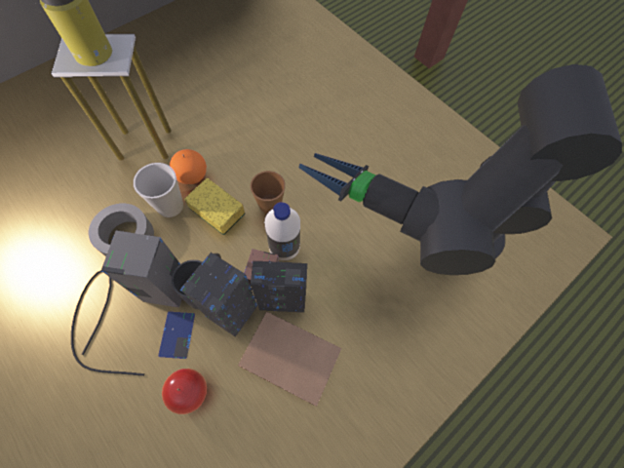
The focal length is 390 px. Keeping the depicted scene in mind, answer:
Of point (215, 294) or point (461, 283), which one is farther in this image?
point (461, 283)

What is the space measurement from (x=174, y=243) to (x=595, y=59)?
2375mm

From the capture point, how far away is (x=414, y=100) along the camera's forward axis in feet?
3.343

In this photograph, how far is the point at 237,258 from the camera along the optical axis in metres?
0.822

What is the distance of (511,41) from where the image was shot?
83.52 inches

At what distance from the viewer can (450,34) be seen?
6.212 ft

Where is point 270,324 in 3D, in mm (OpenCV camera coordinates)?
(-79, 171, 748)

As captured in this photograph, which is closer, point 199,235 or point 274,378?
point 274,378

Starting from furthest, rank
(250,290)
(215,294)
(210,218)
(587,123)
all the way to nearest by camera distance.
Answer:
(210,218), (250,290), (215,294), (587,123)

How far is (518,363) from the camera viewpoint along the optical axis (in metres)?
1.421

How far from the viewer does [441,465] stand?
1.278 metres

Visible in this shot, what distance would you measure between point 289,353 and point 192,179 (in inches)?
16.50

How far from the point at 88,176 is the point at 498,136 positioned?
1713 millimetres

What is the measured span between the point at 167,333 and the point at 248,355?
165 mm

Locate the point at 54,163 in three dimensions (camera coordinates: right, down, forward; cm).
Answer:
(-59.0, -16.2, 90.3)

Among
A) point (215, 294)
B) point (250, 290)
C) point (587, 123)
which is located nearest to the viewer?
point (587, 123)

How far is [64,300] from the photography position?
77.3 cm

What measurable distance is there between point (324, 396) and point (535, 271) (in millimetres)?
512

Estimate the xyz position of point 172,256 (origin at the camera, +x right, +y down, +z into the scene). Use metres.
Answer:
(-0.247, 0.040, 0.697)

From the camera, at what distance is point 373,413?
70.8 cm

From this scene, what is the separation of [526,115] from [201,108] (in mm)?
742

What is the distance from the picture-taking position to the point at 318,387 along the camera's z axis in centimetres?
70.4

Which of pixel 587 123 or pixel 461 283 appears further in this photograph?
pixel 461 283
